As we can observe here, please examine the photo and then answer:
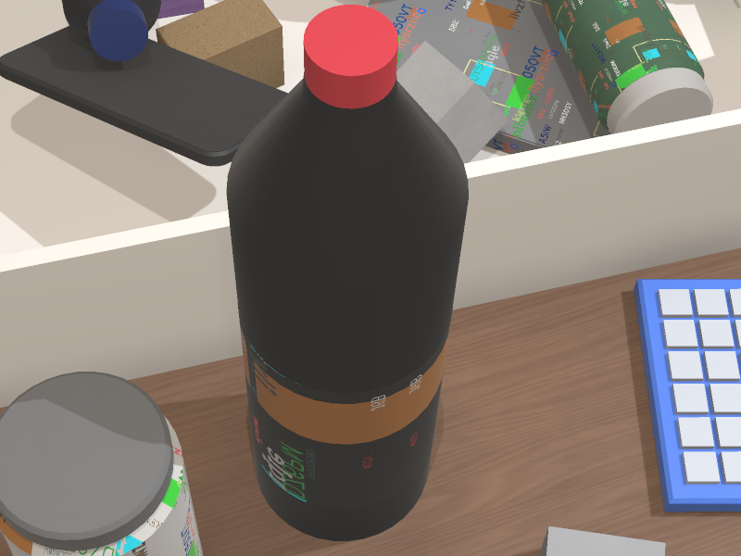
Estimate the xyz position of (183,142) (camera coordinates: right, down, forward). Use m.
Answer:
(-0.091, -0.066, 0.681)

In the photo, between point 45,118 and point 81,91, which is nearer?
point 81,91

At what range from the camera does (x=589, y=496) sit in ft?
2.277

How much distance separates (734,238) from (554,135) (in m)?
0.116

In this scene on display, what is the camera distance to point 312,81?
44.2cm

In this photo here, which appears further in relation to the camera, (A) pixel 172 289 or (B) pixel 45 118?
(B) pixel 45 118

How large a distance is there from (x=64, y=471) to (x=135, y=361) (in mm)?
174

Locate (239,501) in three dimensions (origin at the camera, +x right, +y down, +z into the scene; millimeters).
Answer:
(-65, 111, 688)

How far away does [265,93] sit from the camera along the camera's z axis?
727mm

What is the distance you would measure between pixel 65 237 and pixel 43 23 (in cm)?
16.0

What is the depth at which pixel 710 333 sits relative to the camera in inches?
28.61

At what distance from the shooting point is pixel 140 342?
694mm

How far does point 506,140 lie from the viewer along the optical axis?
795mm

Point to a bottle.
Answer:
[345, 282]

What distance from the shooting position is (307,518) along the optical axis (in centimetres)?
66.2

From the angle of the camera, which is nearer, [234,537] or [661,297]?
[234,537]

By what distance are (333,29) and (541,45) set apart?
0.407m

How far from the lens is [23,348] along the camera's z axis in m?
0.671
